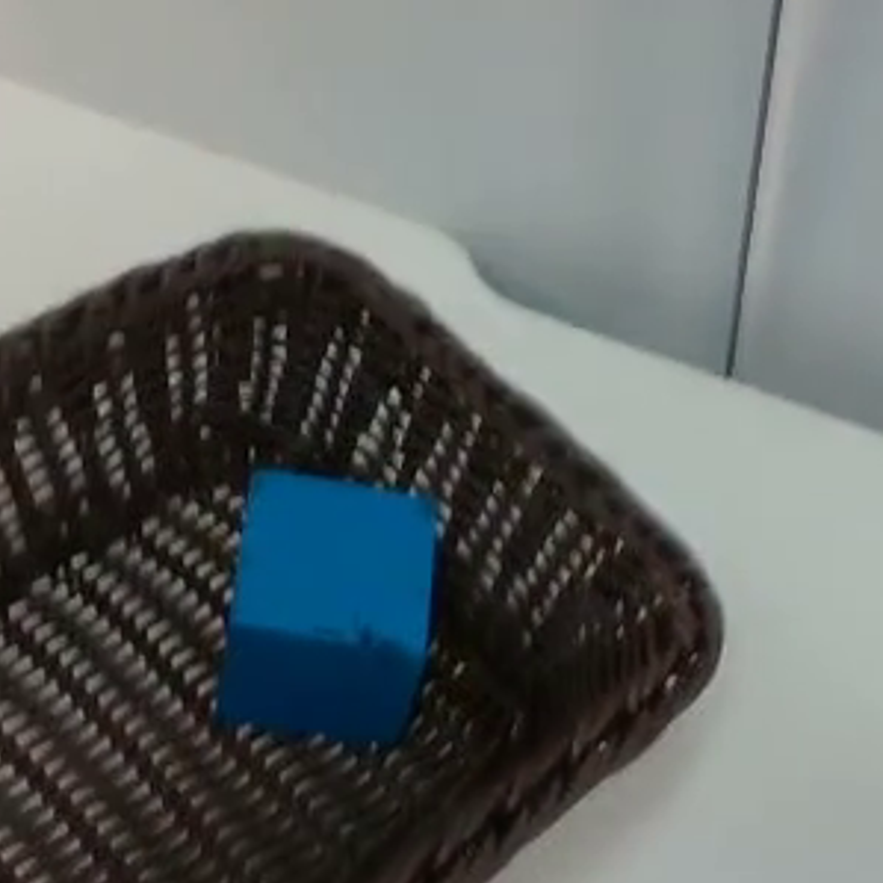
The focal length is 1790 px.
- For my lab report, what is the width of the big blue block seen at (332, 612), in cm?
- I'd say 5.9 cm.
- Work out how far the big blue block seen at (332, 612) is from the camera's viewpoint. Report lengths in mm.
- I'd say 537 mm.
